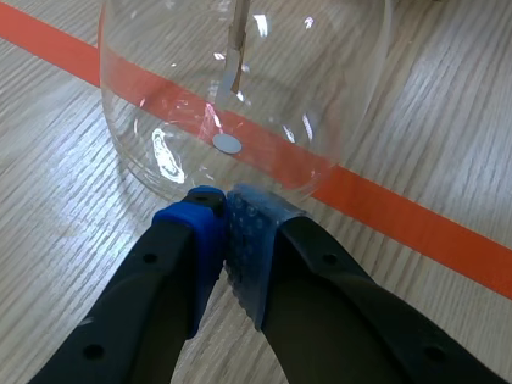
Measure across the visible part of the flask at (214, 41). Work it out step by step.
Real span ~ 14.3 cm
Edges: (98, 41), (389, 41)
Span in pixels = 389 - 98 = 291 px
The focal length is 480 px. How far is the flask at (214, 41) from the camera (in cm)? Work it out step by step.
Distance from the camera = focal length * real span / span in pixels = 480 * 14.3 / 291 = 23.6 cm
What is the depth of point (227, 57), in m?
0.223
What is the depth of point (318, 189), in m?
0.190
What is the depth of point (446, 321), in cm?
16.2
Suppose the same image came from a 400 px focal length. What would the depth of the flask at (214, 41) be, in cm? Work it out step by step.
Distance from the camera = focal length * real span / span in pixels = 400 * 14.3 / 291 = 19.7 cm
